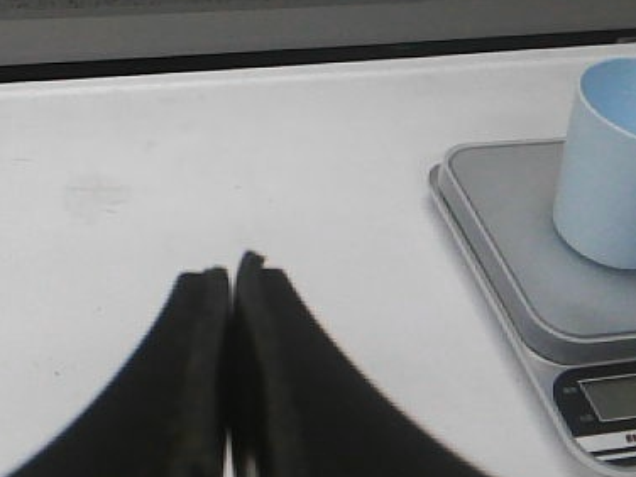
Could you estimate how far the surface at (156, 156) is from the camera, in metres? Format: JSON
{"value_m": 0.512}
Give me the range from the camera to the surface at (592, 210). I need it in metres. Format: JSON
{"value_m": 0.409}
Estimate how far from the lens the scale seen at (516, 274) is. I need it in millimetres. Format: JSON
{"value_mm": 421}
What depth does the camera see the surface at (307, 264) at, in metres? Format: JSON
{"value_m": 0.458}
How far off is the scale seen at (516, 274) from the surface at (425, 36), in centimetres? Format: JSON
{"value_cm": 27.9}
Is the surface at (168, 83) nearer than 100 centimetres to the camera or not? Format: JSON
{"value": true}
